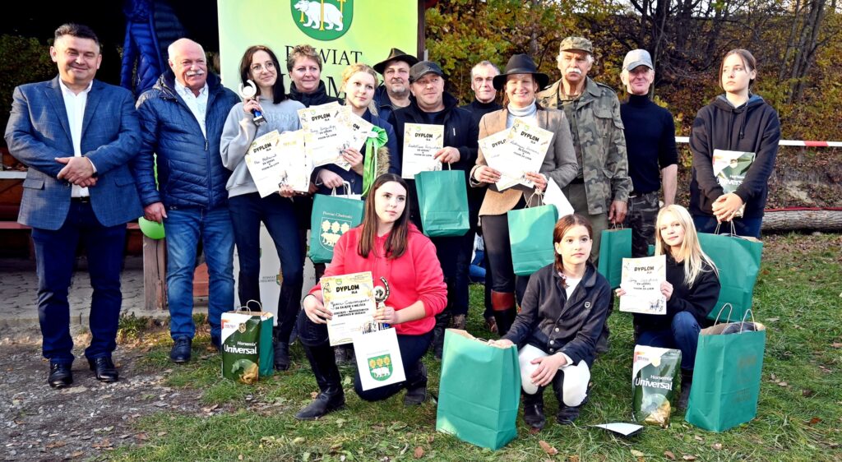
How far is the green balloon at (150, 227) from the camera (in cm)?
530.1
